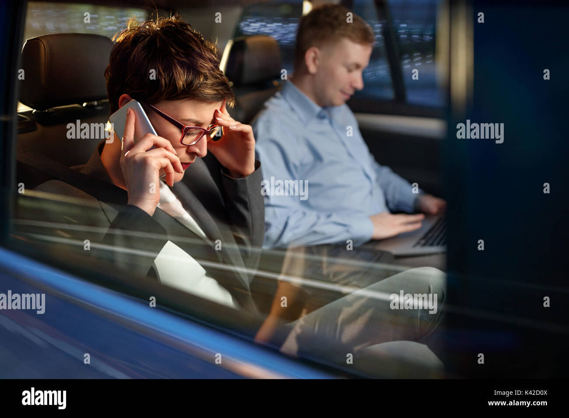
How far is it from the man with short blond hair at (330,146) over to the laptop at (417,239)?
1.3 ft

